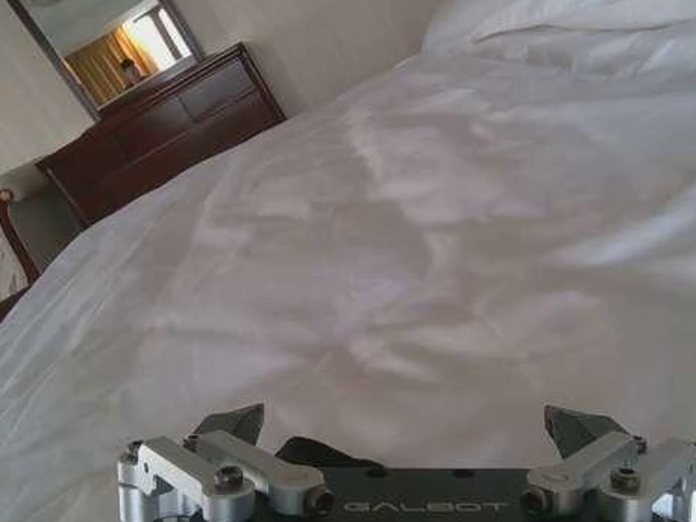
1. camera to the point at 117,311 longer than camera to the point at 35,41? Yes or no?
No.
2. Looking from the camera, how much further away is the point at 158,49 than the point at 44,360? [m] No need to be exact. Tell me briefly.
Looks like 2.56 metres.
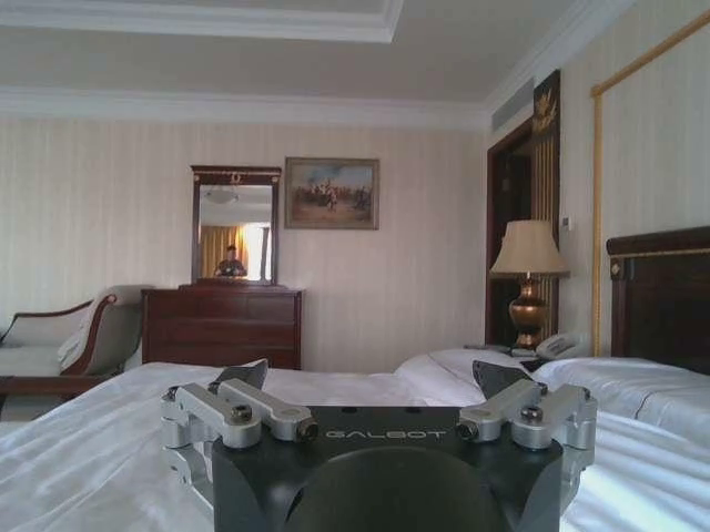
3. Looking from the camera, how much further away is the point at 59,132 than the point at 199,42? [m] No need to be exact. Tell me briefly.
Looks like 0.76 metres.
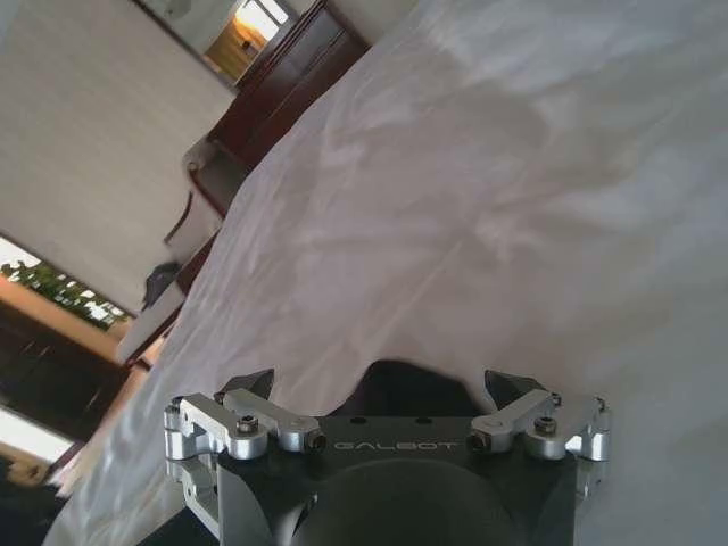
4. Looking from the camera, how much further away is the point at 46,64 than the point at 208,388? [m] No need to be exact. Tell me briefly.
Looks like 2.64 metres.
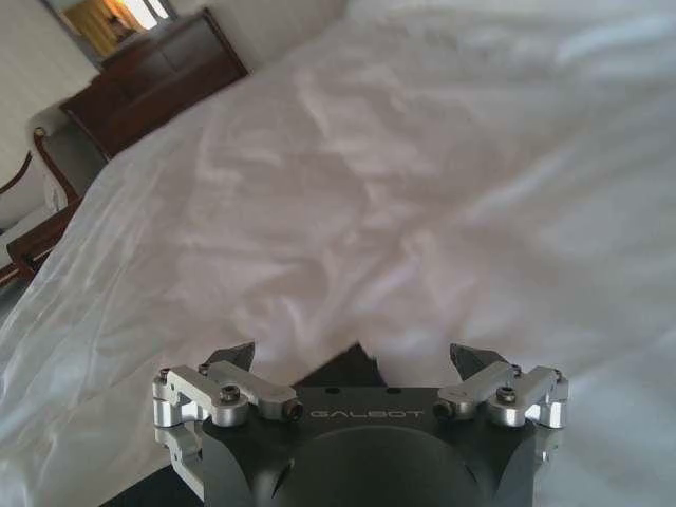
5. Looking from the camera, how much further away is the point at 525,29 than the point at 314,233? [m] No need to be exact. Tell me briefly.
Looks like 0.10 metres.
